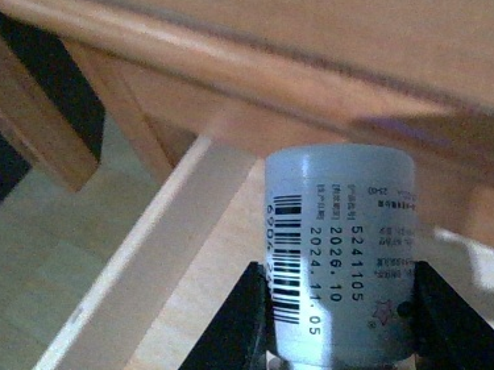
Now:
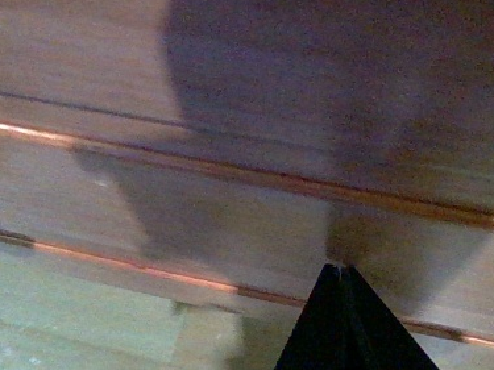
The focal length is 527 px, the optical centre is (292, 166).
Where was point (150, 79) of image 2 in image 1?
out of view
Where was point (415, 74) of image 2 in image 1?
out of view
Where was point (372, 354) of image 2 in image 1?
on the gripper
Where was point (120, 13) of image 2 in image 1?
out of view
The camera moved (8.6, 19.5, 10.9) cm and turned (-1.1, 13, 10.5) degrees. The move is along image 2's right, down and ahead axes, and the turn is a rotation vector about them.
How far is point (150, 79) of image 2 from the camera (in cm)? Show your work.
In image 1: out of view, so can't triangulate
Estimated depth ≈ 6.0 cm
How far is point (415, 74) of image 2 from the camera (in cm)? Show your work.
In image 1: out of view, so can't triangulate
Estimated depth ≈ 5.3 cm
